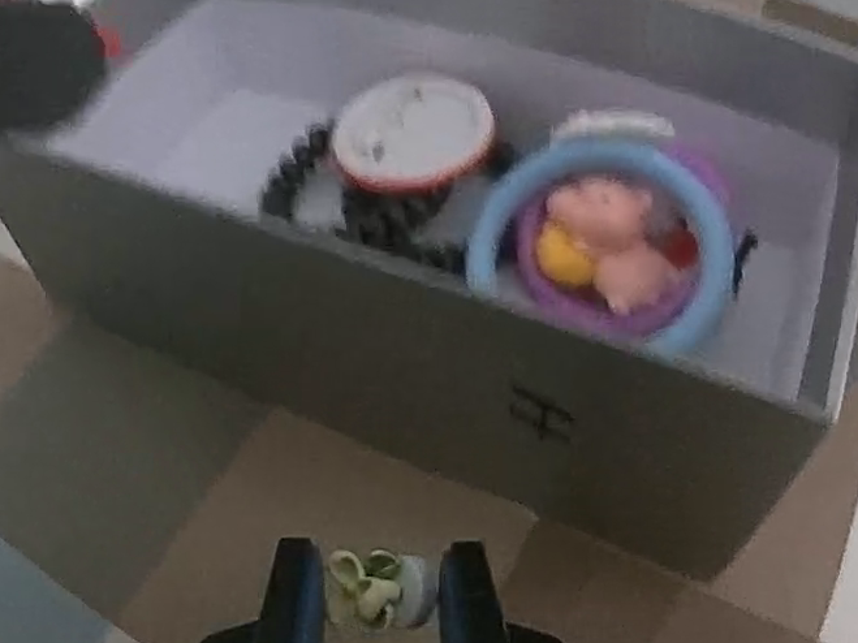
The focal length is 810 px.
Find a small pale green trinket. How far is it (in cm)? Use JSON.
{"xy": [370, 590], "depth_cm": 12.2}
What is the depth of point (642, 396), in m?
0.11
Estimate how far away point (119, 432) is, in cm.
17.9
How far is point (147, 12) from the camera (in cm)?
19.8
